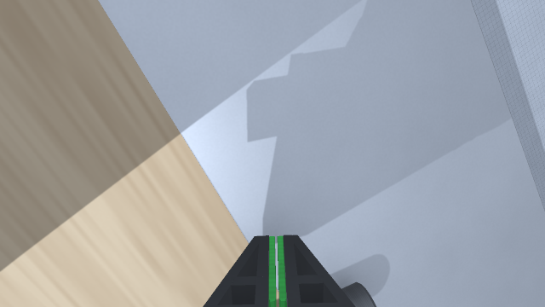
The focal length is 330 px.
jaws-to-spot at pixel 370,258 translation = Right by 3.8cm, down by 1.6cm, forward by 1.6cm
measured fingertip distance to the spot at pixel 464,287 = 9.7cm
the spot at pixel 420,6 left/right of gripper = Right
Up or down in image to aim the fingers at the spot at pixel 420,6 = Up
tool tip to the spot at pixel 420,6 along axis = 2.6cm
